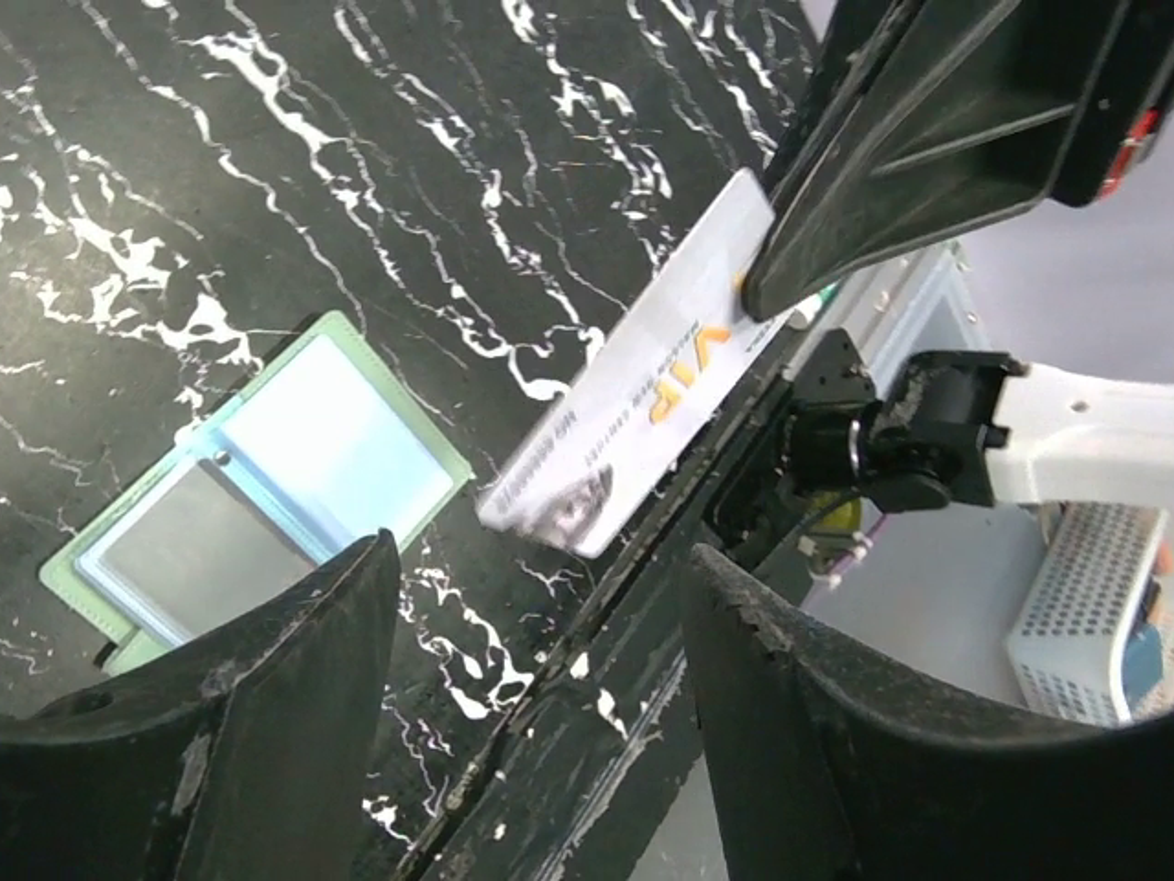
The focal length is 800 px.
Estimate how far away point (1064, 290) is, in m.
0.664
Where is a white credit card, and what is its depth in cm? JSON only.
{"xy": [600, 450], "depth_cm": 17.2}
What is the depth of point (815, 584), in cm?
57.2
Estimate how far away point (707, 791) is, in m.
0.496
